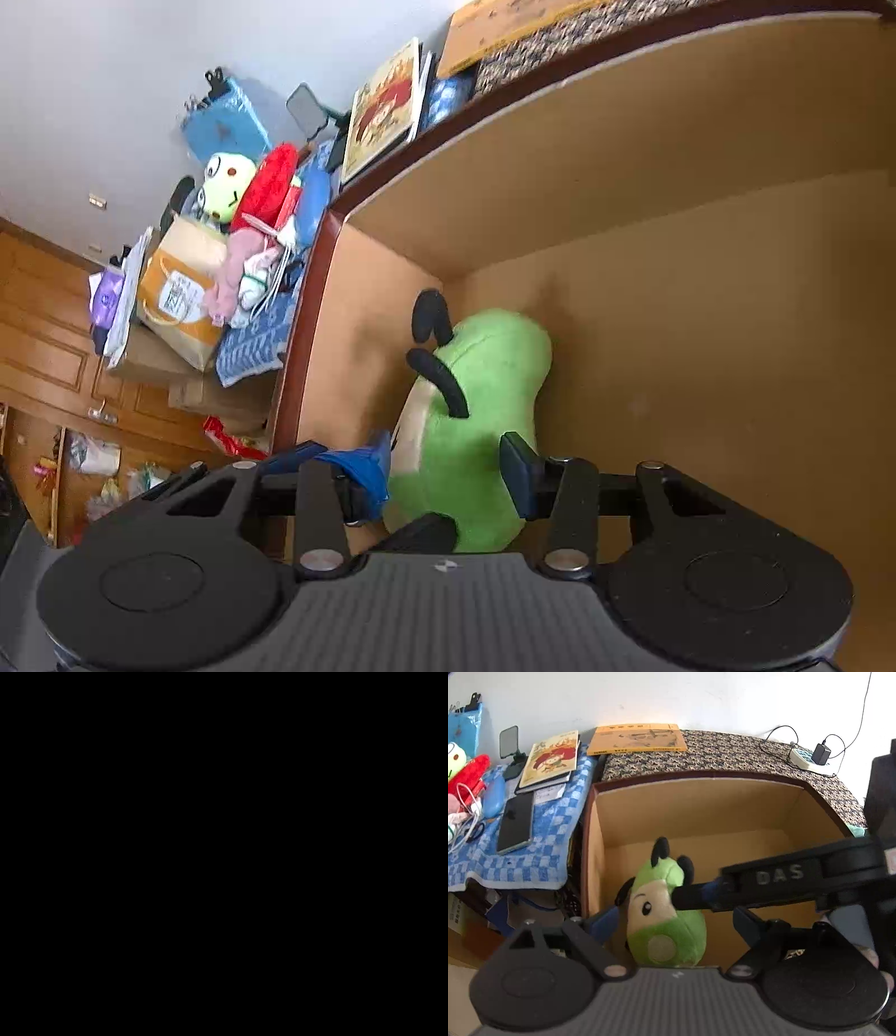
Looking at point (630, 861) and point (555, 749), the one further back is point (555, 749).
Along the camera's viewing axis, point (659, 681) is 47.3 cm out.
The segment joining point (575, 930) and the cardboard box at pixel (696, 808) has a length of 23.7 cm.
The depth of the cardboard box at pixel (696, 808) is 28.9 cm.
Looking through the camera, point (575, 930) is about 8.6 cm away.
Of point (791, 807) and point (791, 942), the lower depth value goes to point (791, 942).
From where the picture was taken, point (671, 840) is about 31.8 cm away.
